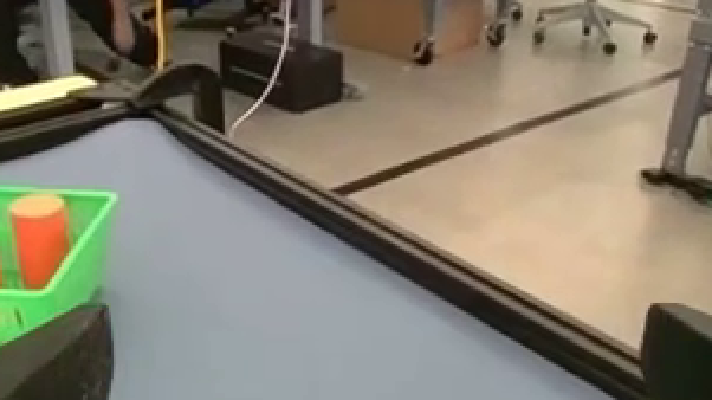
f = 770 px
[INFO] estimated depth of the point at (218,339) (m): 0.4
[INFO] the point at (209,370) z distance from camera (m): 0.4
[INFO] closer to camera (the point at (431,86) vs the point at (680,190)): point at (680,190)
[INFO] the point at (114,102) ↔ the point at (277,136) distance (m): 2.2
